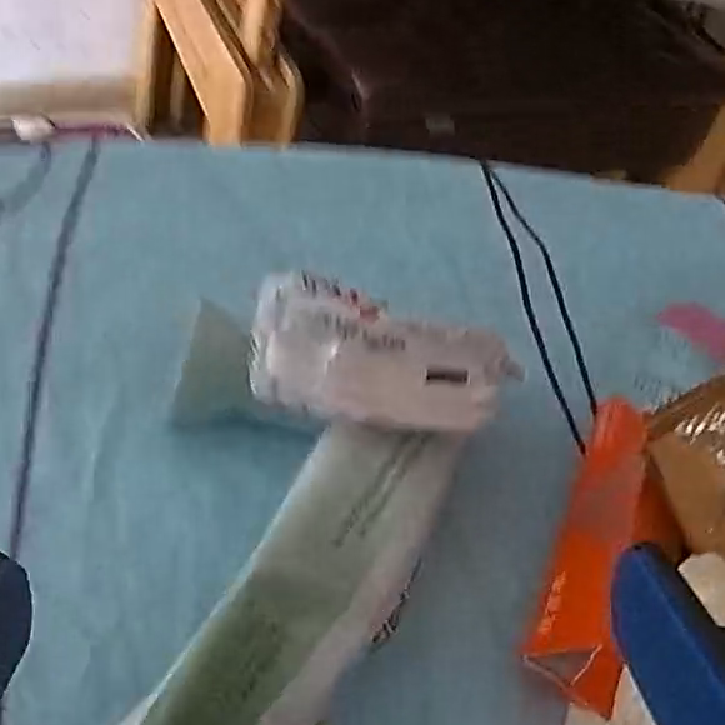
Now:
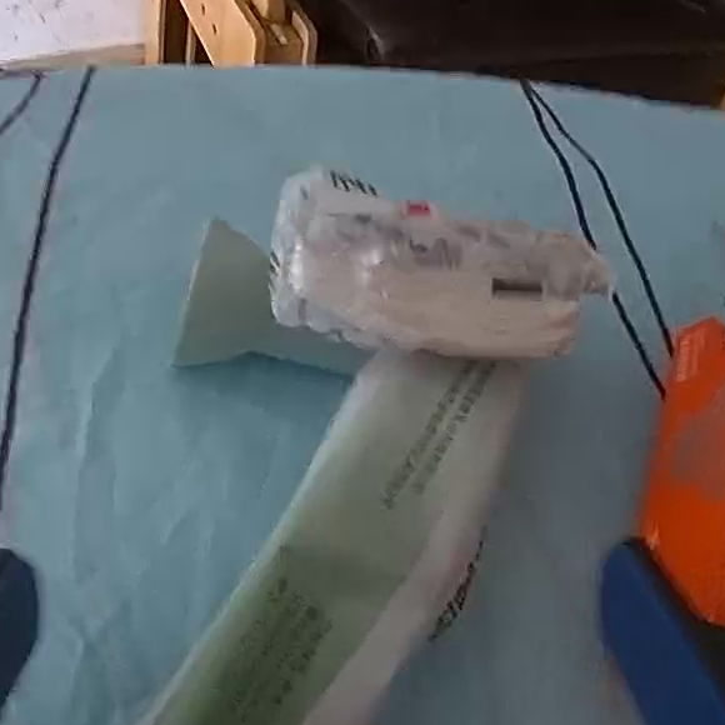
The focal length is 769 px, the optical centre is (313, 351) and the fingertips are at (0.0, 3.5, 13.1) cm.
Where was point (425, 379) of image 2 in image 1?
[371, 446]
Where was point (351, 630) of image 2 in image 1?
[303, 643]
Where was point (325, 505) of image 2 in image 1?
[288, 543]
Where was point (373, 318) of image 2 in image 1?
[331, 396]
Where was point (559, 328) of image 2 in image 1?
[481, 408]
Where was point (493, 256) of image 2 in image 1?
[429, 350]
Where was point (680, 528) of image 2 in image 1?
[586, 570]
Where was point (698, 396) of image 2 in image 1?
[608, 460]
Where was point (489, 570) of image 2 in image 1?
[421, 599]
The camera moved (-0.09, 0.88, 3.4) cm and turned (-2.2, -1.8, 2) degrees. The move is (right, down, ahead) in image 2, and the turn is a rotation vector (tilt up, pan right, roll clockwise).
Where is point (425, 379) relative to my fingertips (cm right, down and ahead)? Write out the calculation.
Same point in image 1: (371, 446)
Lens distortion: small
Corrected for the turn = (371, 446) rotated by (2.2, 1.8, -2) degrees = (398, 414)
Disparity in y = 414 - 379 = 35 px
Pixels from centre = 414 - 351 = 63 px
Depth = (focal length * move down - pixels from centre * move ahead) / disparity = (769 * 0.88 - 63 * 3.4) / 35 = (676.72 - 214.2) / 35 = 462.52 / 35 = 13.2 cm
Right of the camera = (x - centre x) * depth / focal length = (425 - 313) * 13.2 / 769 = 1.9 cm
Down from the camera = (y - centre y) * depth / focal length = (379 - 351) * 13.2 / 769 = 0.5 cm
Offset = (right, down, depth) - fingertips = (1.9, 0.5, 13.2) - (0.0, 3.5, 13.1) = (1.9, -3.0, 0.1) cm
Between the fingers? no
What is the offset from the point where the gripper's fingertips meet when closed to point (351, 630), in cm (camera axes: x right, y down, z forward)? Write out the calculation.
Same point in image 1: (303, 643)
Lens distortion: too large to triangulate
Depth ~ 11.1 cm
Right of the camera ~ 0.6 cm
Down from the camera ~ 4.2 cm
Offset = (right, down, depth) - fingertips = (0.6, 4.2, 11.1) - (0.0, 3.5, 13.1) = (0.6, 0.7, -2.0) cm
Between the fingers? yes
